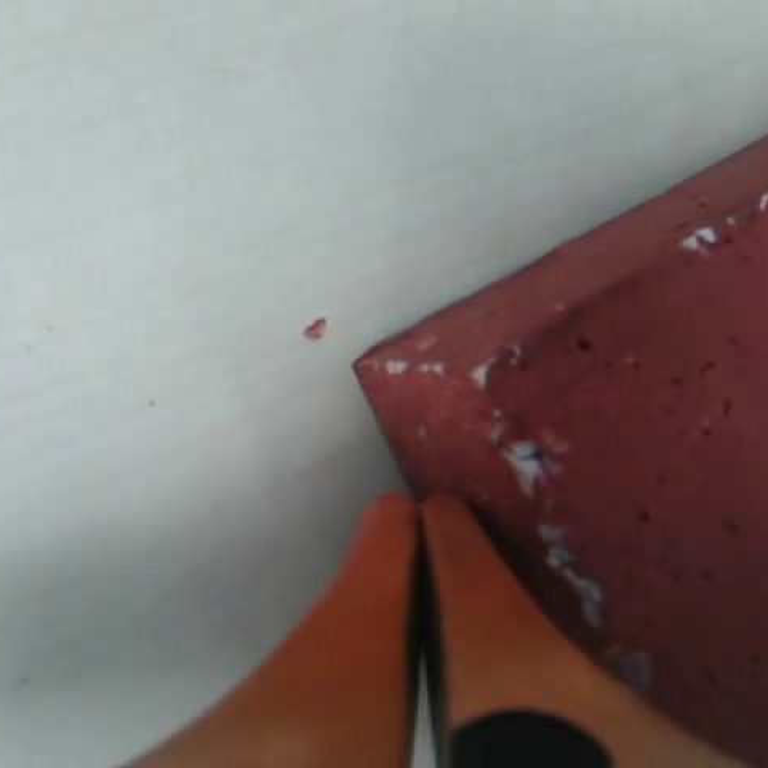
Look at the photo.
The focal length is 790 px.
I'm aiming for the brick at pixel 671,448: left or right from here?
right
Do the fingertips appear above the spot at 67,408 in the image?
no
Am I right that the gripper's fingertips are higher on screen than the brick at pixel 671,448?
no
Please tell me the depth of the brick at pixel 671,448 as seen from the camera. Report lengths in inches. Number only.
4.1
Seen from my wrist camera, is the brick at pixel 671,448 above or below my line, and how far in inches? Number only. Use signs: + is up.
0.9
